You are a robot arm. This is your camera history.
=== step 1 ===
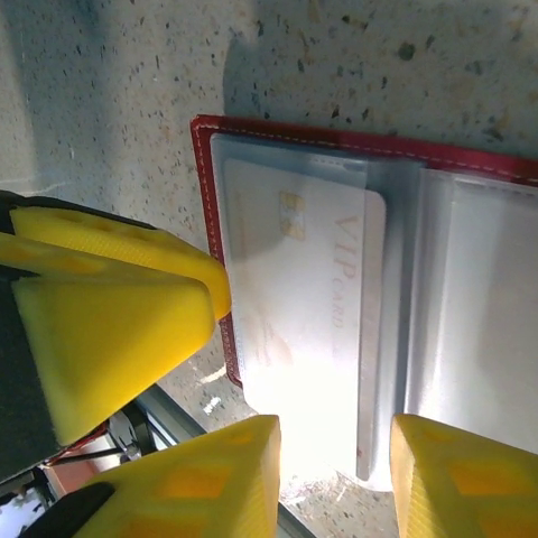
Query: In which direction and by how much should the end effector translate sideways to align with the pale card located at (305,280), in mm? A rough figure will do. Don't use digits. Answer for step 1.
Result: Eight millimetres to the left
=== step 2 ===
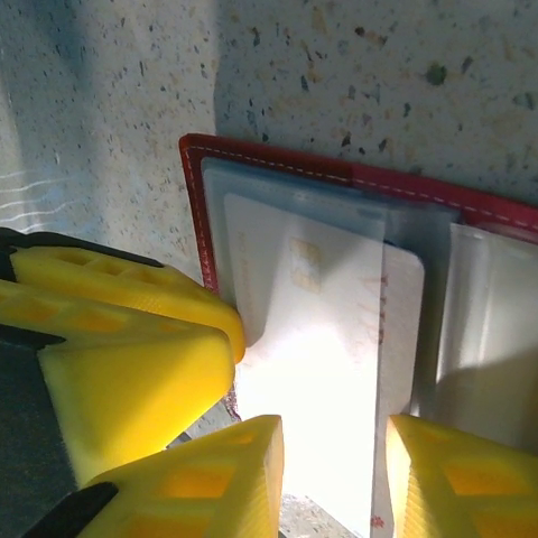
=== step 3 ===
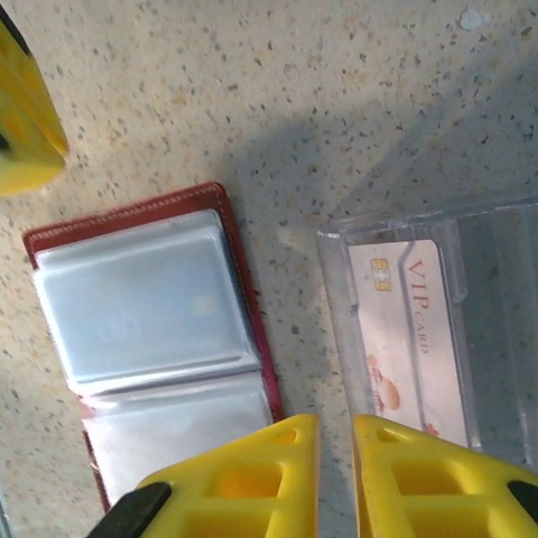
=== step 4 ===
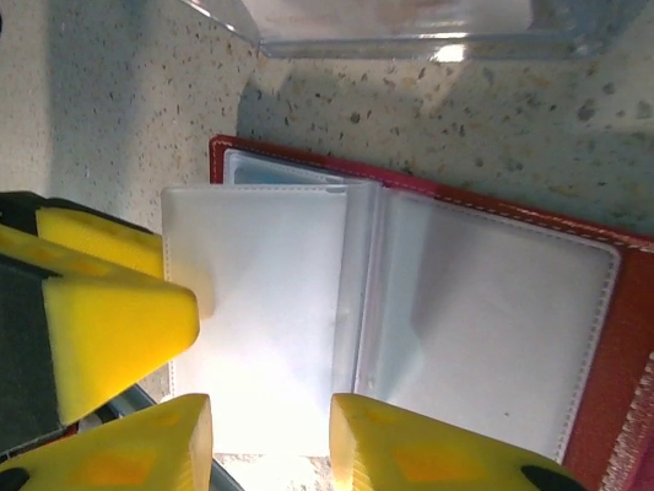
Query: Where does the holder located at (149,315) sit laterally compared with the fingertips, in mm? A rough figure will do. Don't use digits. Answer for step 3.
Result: Seventy-nine millimetres to the left
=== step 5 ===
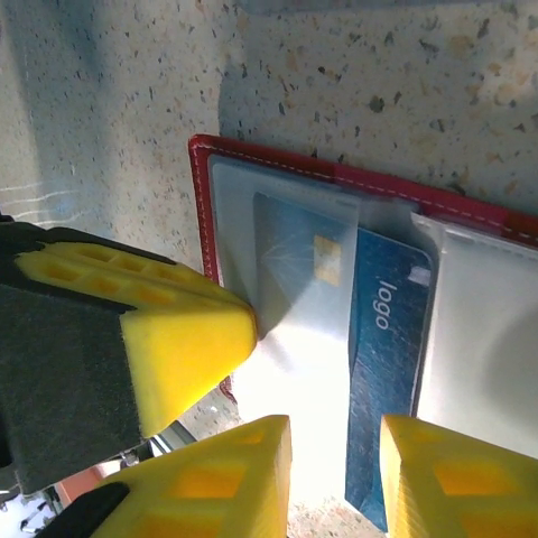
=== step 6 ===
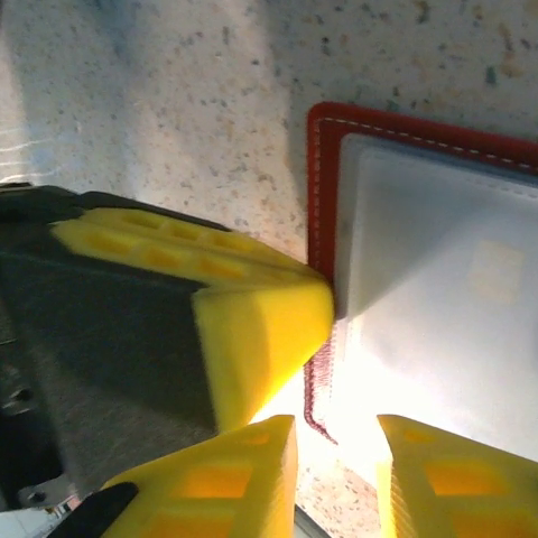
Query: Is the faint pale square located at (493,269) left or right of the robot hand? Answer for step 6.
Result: Right
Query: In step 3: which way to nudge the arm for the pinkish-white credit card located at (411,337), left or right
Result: Right
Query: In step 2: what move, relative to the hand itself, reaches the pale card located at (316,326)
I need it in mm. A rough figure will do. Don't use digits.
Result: Four millimetres to the left, then seventeen millimetres up, then sixteen millimetres forward
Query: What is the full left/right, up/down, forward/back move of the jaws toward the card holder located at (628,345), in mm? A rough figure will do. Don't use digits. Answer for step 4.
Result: Seventy-three millimetres to the right, then ten millimetres up, then nine millimetres forward
